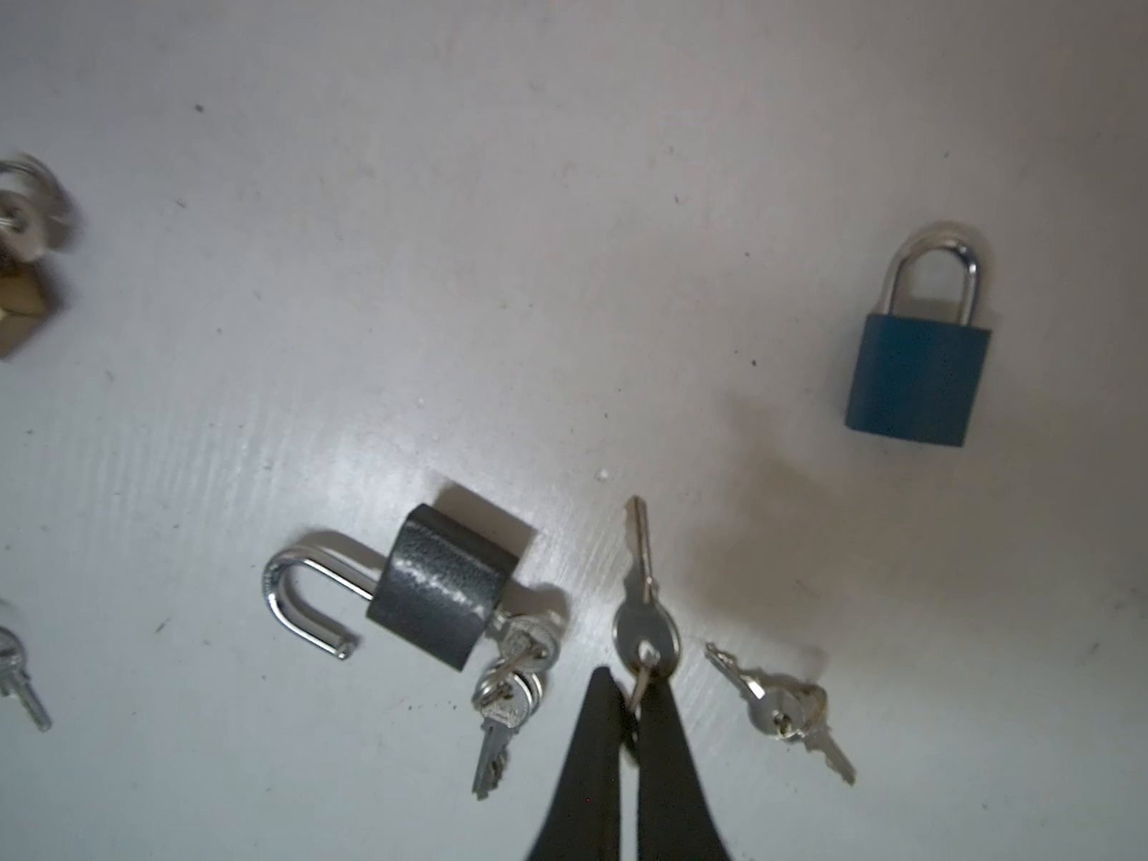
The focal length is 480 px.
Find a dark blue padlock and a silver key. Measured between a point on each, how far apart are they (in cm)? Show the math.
Dark blue padlock: pixel (917, 374), depth ≈ 10.5 cm
Silver key: pixel (506, 694), depth ≈ 13.0 cm
Difference across the image ≈ 12.4 cm
Depth difference = 13.0 - 10.5 = 2.5 cm
Straight-line distance = sqrt(difference across the image^2 + depth difference^2) = sqrt(12.4^2 + 2.5^2) = 12.6 cm
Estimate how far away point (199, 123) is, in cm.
11.2
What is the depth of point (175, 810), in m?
0.144
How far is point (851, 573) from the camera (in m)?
0.121
